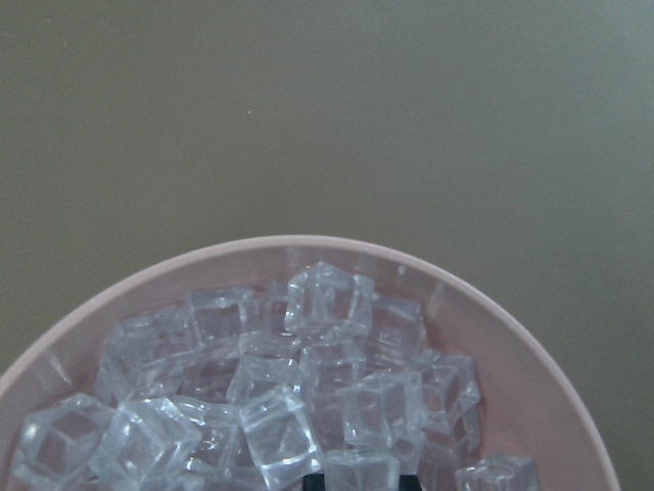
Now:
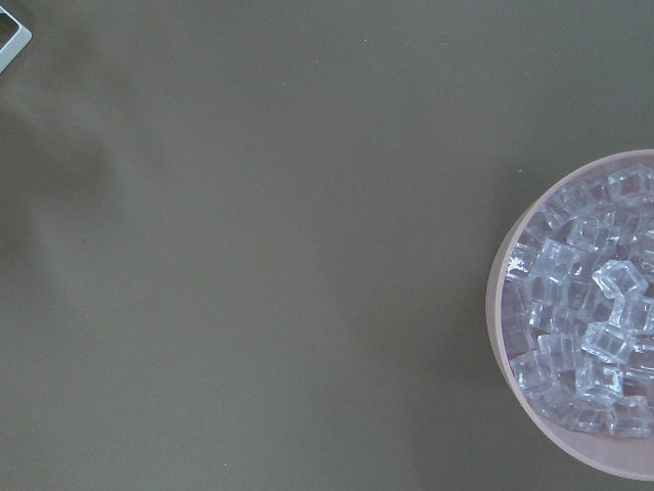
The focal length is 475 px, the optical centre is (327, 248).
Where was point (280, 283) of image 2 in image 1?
out of view
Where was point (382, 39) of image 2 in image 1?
[19, 36]
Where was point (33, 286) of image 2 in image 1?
out of view
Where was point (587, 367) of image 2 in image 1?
out of view
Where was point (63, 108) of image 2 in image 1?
out of view
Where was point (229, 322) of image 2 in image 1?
out of view
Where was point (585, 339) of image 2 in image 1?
out of view
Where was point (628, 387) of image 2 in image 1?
out of view
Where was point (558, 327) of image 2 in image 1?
out of view
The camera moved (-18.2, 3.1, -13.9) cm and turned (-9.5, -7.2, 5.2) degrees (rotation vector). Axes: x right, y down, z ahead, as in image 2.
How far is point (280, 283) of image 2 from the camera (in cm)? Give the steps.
In image 1: out of view, so can't triangulate
Depth ~ 37.1 cm
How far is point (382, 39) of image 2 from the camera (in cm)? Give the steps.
In image 1: (19, 36)
Lens distortion: small
With the camera's turn undone = (19, 36) rotated by (9.5, 7.2, -5.2) degrees = (55, -18)
Shift in x = 55 - 382 = -327 px
Pixels from centre = 55 - 327 = -272 px
Depth = (focal length * move right - pixels from centre * move ahead) / shift = (475 * (-18.2) - (-272) * (-13.9)) / (-327) = (-8645 - 3780.8) / (-327) = -12425.8 / (-327) = 38.0 cm
